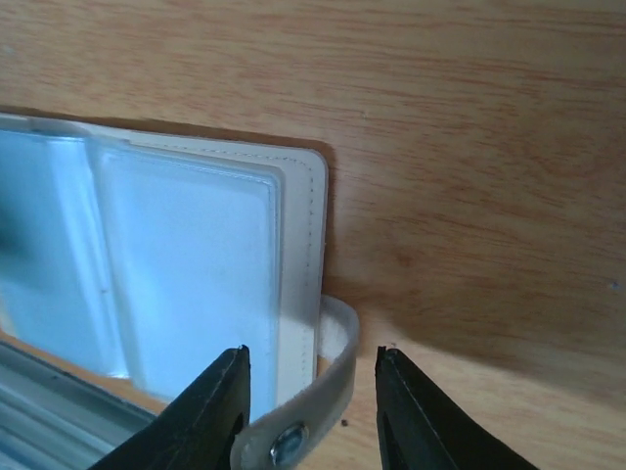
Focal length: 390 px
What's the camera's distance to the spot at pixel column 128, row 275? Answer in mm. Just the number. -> 129
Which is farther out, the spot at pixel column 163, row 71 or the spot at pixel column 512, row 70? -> spot at pixel column 163, row 71
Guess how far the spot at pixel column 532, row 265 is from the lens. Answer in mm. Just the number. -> 85
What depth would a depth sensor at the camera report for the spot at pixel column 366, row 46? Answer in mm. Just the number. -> 81
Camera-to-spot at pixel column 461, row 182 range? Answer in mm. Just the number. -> 84
